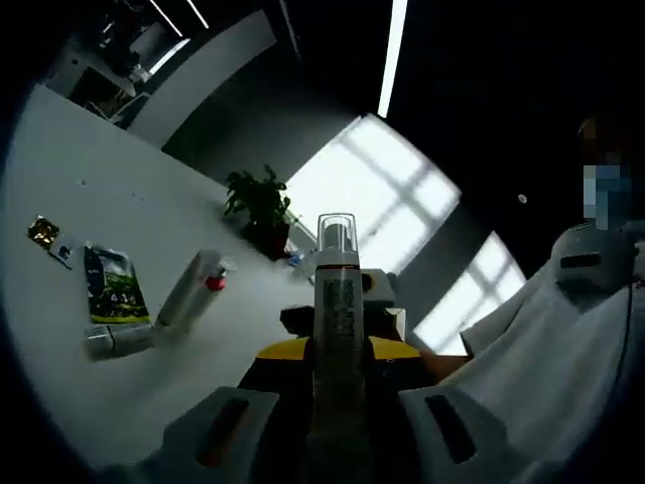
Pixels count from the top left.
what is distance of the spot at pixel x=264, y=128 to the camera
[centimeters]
I'd say 263.1 centimeters.
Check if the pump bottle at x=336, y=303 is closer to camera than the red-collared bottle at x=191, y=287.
yes
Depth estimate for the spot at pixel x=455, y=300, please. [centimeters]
Estimated at 231.7 centimeters.
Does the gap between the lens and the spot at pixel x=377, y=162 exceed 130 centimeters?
yes
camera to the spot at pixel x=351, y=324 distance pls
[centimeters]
Close to 10.6 centimeters.
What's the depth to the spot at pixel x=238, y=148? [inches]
About 103.9 inches from the camera.
